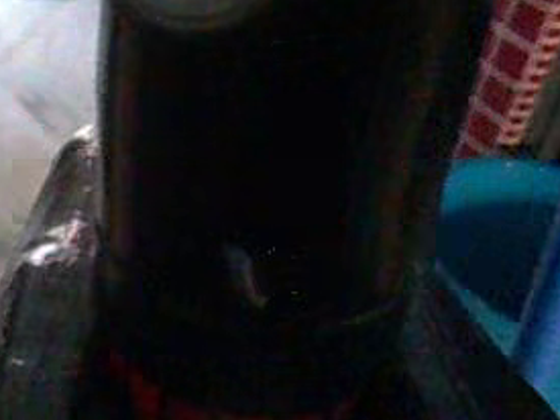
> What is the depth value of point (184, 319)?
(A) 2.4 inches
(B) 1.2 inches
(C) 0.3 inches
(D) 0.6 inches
A
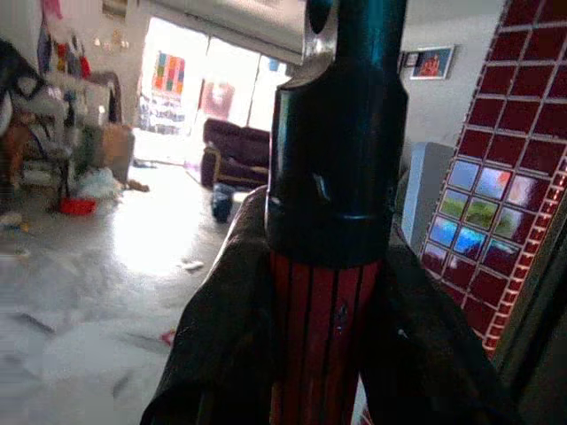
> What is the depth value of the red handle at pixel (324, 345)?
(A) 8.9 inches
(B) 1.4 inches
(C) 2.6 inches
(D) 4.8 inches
C
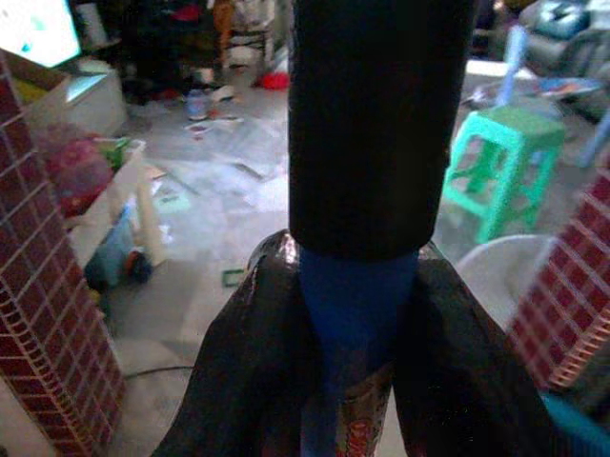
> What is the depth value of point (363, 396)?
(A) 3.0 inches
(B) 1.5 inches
A
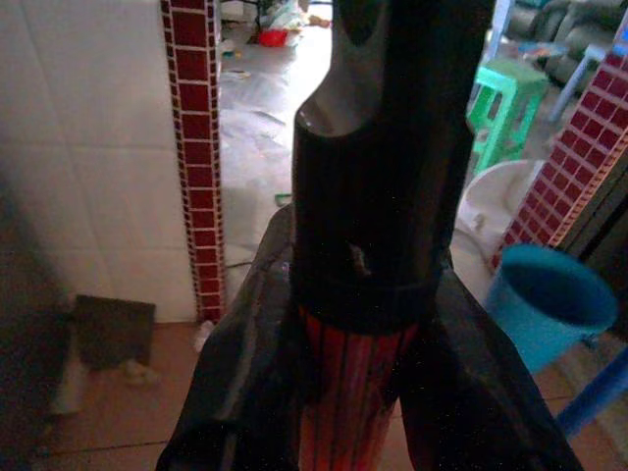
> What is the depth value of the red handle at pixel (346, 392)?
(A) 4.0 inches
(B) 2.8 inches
B
